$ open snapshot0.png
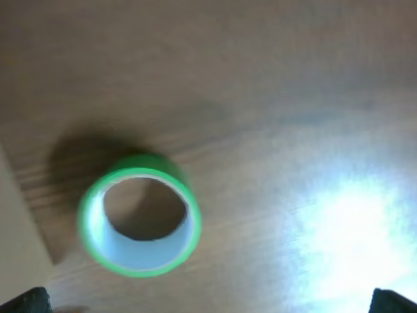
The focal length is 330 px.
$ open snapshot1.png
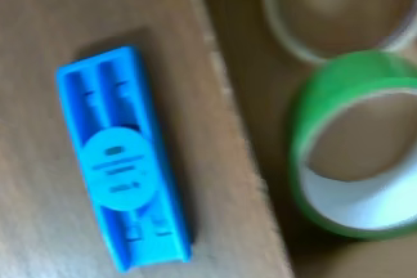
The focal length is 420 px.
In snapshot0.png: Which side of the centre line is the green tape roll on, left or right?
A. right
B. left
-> B
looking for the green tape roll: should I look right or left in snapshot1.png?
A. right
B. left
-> A
